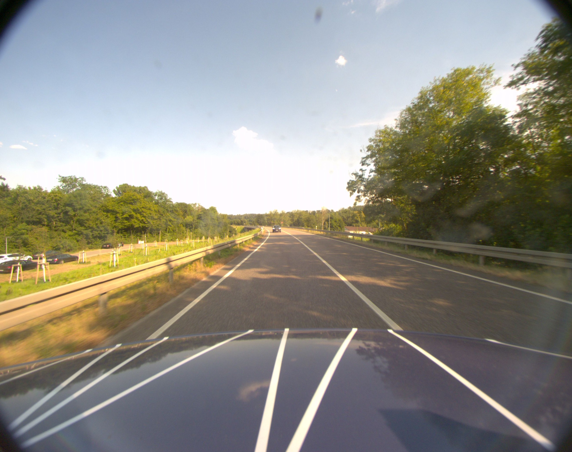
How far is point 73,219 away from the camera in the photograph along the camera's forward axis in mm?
46767

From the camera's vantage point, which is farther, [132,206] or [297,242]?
[132,206]

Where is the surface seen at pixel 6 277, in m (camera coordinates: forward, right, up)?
(22.94, -32.01, -5.63)

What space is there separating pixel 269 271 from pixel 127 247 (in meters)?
64.8

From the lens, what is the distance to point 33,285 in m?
17.0

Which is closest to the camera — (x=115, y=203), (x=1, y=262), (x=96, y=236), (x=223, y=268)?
(x=223, y=268)

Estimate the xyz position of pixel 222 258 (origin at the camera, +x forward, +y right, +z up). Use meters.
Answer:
(9.58, -3.08, -1.45)

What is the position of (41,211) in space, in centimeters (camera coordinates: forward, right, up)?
(3783, -4633, 307)

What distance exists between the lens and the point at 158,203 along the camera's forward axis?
259 feet

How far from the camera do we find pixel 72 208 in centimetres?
4521

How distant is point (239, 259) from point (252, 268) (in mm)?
2357

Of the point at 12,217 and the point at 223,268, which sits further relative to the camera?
the point at 12,217

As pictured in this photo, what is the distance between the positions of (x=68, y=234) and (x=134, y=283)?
6016 cm

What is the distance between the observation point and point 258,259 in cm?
992

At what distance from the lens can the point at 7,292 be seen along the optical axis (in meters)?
14.0

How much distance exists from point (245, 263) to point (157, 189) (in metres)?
86.4

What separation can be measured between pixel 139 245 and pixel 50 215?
23.5m

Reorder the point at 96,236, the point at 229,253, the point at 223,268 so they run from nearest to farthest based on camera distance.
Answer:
the point at 223,268
the point at 229,253
the point at 96,236

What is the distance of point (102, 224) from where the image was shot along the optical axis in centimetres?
5071

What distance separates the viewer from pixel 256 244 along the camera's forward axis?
18348 mm

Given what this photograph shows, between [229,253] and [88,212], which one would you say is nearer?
[229,253]

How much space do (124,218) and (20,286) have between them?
56.4 m

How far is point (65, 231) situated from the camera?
149 ft
